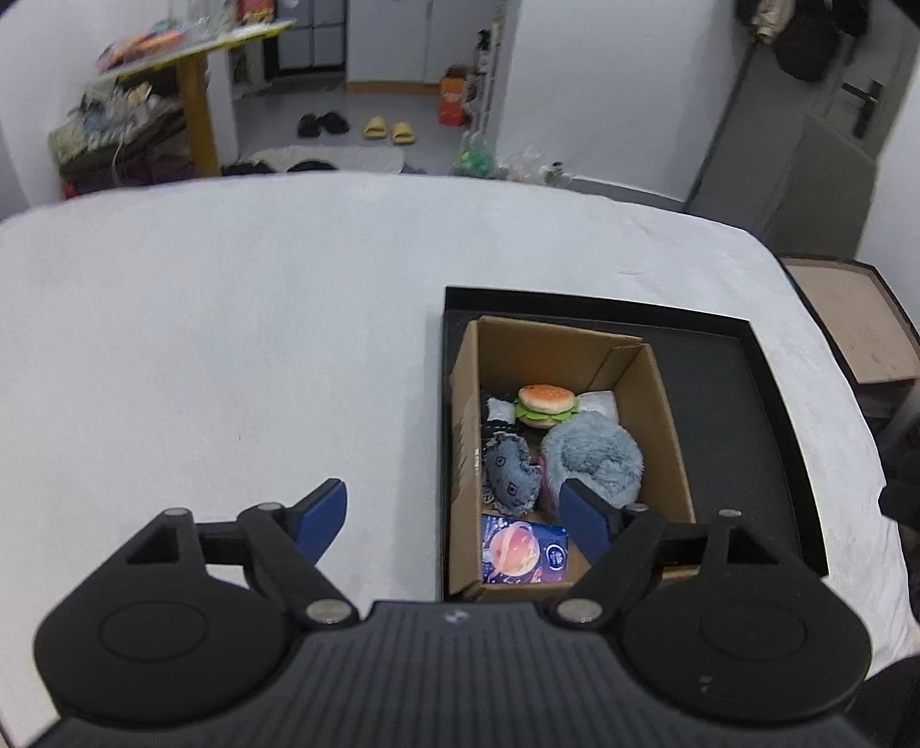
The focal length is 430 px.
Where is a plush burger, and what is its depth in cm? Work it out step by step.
Position in the image: (541, 406)
Edge pixels: (515, 406), (577, 406)
Apparent size = 577 − 515 = 62 px
Actual size ≈ 5.1 cm
Depth = focal length × actual size ÷ apparent size = 430 × 5.1 ÷ 62 = 35.4 cm
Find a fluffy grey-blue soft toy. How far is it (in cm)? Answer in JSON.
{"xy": [592, 450], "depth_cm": 29.2}
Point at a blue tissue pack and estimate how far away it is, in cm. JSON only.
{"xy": [522, 552], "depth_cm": 27.9}
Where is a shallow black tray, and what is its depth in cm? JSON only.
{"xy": [739, 445], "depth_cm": 38.9}
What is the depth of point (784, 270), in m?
0.636
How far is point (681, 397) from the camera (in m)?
0.418
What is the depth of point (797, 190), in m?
0.624
